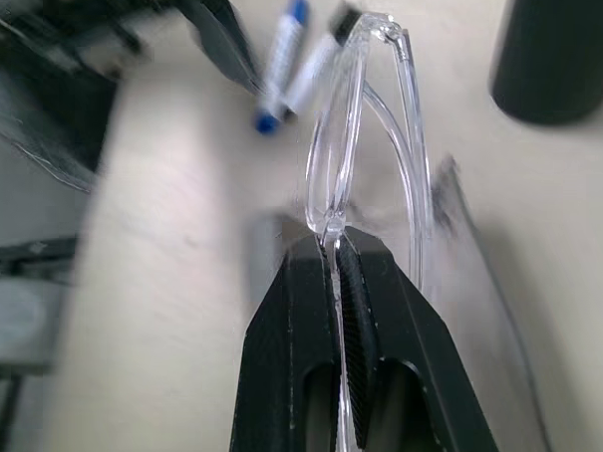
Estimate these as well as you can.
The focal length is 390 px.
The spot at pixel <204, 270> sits 18.9 cm from the camera.
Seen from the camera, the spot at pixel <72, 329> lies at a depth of 18.8 cm.
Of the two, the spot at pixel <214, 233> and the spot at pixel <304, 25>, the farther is the spot at pixel <304, 25>.
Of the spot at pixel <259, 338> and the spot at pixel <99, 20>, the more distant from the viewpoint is the spot at pixel <99, 20>.
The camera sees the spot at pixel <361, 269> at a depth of 7.3 cm.
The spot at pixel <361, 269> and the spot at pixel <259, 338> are 2.3 cm apart.
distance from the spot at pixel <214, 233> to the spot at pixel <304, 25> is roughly 14.6 cm
